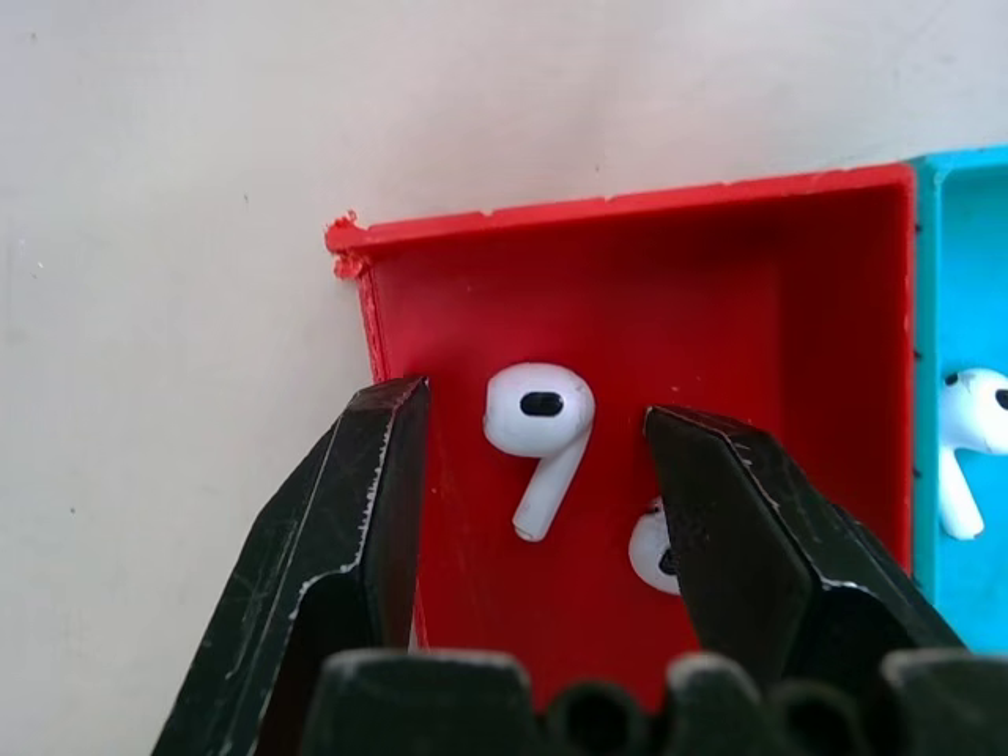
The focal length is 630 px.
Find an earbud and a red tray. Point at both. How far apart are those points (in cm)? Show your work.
Earbud: at (541, 405), depth ≈ 9.9 cm
Red tray: at (750, 300), depth ≈ 10.5 cm
Difference across the image ≈ 4.0 cm
Depth difference = 10.5 − 9.9 = 0.6 cm
Total distance = √(difference across the image² + depth difference²) = √(4.0² + 0.6²) = 4.0 cm
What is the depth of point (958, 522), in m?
0.108
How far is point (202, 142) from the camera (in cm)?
10.9
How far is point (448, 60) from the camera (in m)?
0.106
